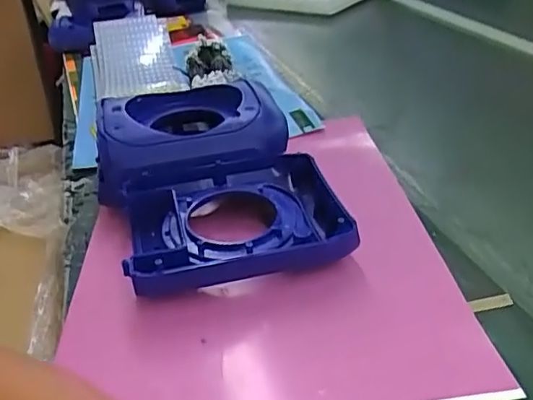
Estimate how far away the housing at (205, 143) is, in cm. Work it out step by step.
Edges: (98, 156), (288, 129)
True span ~ 24.2 cm
Span in the image = sqrt((288 - 98)**2 + (156 - 129)**2) = 192 px
Focal length ~ 570 px
Depth = focal length * true span / span in the image = 570 * 24.2 / 192 = 71.8 cm
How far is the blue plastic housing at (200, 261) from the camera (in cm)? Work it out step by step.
Edges: (122, 267), (347, 211)
True span ~ 24.5 cm
Span in the image = sqrt((347 - 122)**2 + (267 - 211)**2) = 232 px
Depth = focal length * true span / span in the image = 570 * 24.5 / 232 = 60.2 cm
